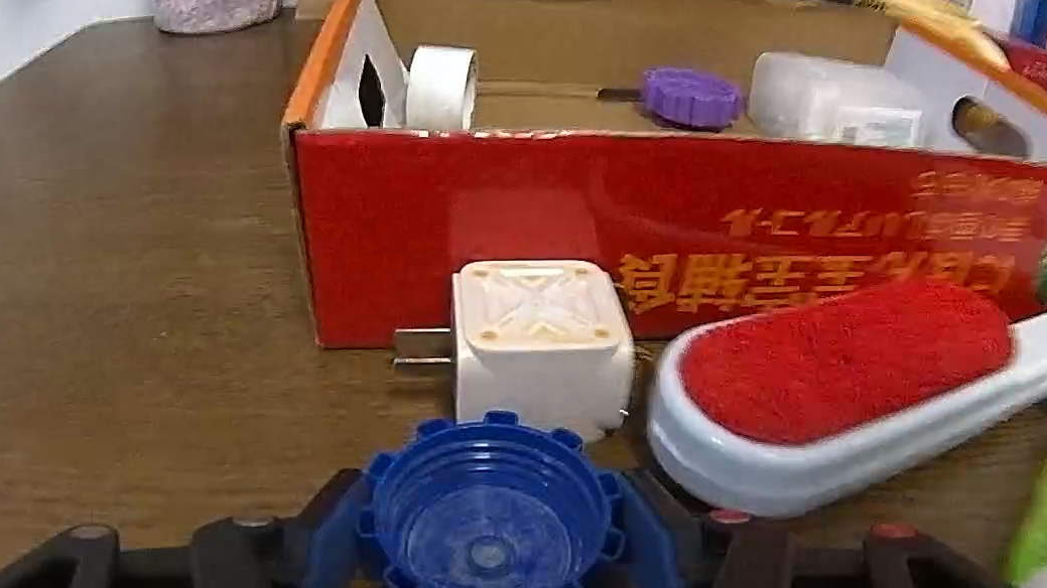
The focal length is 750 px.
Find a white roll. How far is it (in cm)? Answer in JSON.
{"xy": [439, 100], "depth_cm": 31.9}
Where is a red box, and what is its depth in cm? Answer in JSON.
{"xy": [702, 227], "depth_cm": 20.5}
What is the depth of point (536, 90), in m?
0.405
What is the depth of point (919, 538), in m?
0.088
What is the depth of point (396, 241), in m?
0.200
